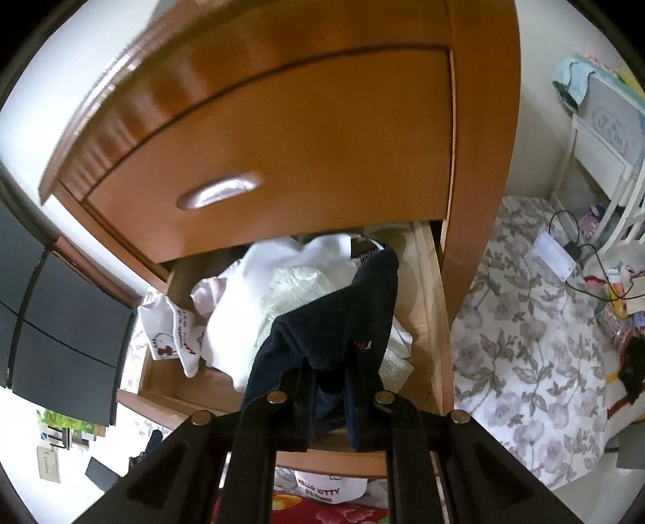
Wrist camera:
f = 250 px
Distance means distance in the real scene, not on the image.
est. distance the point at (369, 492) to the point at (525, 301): 46 centimetres.
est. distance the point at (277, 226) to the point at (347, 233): 9 centimetres.
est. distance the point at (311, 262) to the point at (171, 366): 25 centimetres.
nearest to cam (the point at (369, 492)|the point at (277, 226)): The point at (277, 226).
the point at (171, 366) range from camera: 29 centimetres.
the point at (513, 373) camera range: 32 centimetres.
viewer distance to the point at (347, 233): 28 centimetres.
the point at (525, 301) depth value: 38 centimetres.
